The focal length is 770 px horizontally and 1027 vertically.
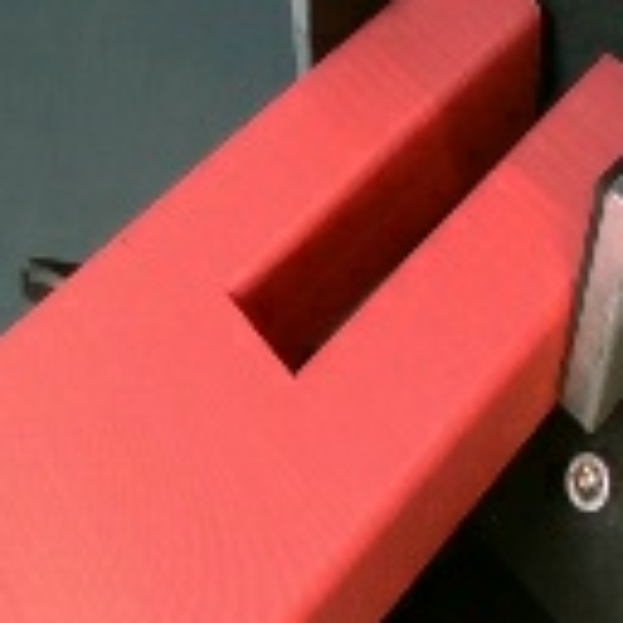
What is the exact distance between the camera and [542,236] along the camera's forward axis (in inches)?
5.07

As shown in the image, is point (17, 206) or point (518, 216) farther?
point (17, 206)

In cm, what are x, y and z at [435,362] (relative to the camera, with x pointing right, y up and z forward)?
(2.0, -0.6, 12.1)

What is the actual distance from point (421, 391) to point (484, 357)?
0.037ft

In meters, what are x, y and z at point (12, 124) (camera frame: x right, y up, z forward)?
(-0.113, 0.053, 0.312)

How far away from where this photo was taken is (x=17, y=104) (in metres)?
0.310

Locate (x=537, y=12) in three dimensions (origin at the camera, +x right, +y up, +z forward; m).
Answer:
(0.046, 0.046, 0.153)

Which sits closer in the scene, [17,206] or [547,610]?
[547,610]

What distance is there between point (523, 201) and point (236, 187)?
53 millimetres

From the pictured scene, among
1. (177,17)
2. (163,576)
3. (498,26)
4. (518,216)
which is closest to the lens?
(163,576)

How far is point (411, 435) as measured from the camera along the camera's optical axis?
0.379ft

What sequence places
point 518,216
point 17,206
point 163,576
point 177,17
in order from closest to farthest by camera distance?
1. point 163,576
2. point 518,216
3. point 177,17
4. point 17,206

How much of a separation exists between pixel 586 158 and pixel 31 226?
0.226 metres

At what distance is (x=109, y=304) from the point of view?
0.138 m

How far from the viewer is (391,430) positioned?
0.116 m

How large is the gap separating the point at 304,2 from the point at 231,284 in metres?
0.048

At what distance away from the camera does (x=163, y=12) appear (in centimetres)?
25.8

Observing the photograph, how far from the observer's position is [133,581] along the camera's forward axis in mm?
112

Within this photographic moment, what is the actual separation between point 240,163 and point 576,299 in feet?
0.214

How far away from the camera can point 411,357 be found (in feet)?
0.400

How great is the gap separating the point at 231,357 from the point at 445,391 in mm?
36

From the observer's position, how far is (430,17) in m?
0.160
